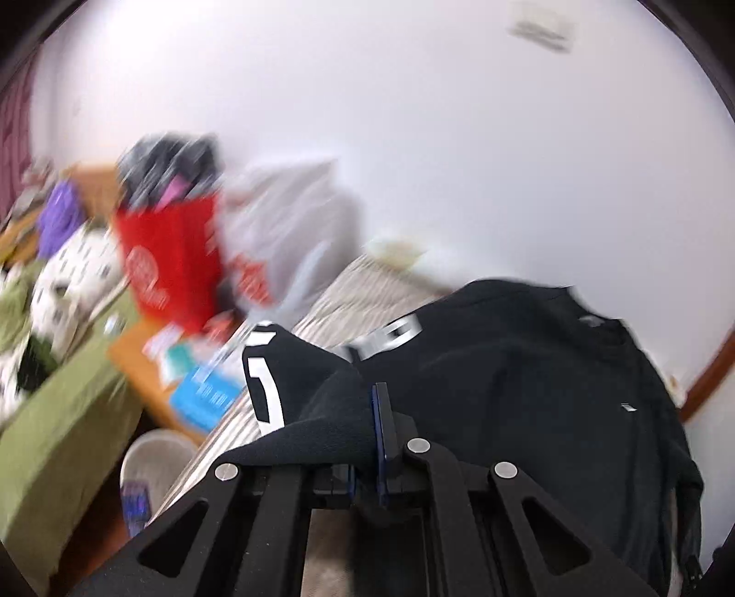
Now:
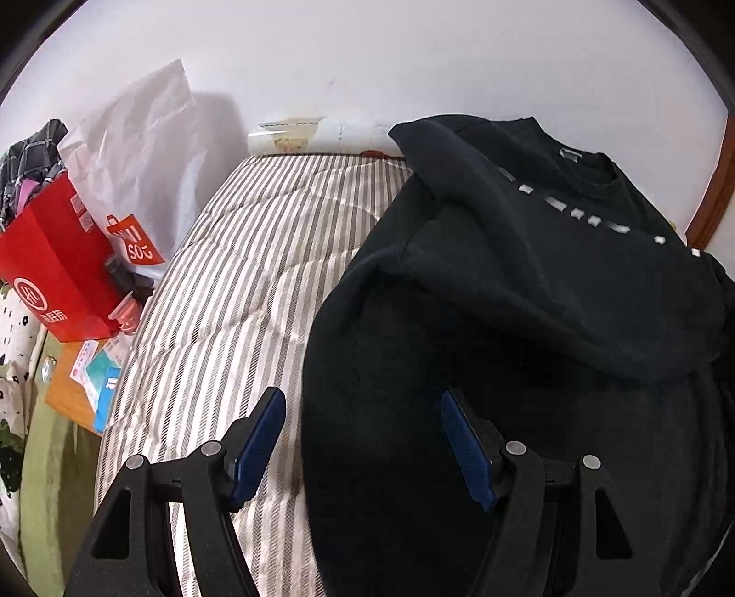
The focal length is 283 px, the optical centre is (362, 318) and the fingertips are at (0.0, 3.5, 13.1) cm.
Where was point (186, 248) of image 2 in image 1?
[312, 319]
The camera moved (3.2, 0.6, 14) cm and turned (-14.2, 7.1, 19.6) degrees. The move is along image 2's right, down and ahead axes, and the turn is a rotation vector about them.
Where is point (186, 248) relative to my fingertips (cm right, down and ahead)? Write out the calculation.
Match in image 1: (312, 319)
Lens distortion: too large to triangulate
Estimated depth: about 20.2 cm
Right of the camera: about -15.1 cm
Down from the camera: about -6.0 cm
From the fingertips = (right, down, depth) - fingertips = (-15.1, -6.0, 20.2) - (0.0, 3.5, 13.1) = (-15.1, -9.5, 7.1) cm
Would closing now pinch that exact spot? no
